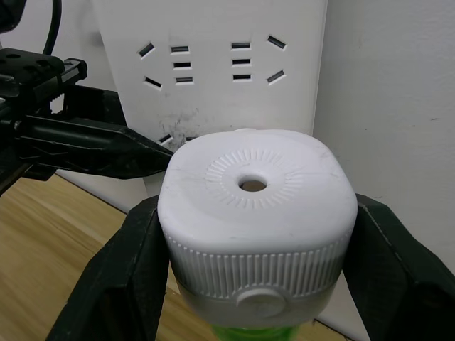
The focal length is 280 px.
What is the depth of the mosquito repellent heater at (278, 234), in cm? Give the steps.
Real size ≈ 4.9 cm
Opposite edges: (163, 234), (351, 234)
Size in the image = 351 - 163 = 188 px
Distance = focal length · real size / size in the image = 280 · 4.9 / 188 = 7.3 cm
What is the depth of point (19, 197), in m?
0.456
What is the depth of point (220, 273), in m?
0.068
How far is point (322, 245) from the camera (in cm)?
6.7
